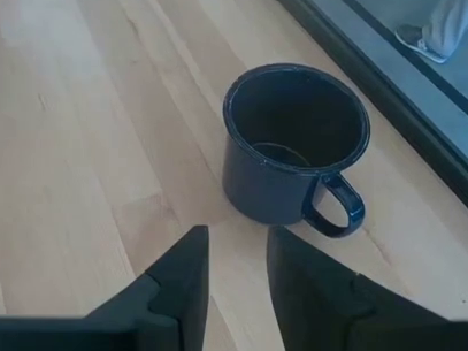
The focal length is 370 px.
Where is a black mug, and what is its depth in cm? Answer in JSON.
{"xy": [297, 122], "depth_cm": 31.8}
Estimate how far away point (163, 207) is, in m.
0.316
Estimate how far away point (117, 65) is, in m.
0.404
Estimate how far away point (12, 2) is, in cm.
45.1
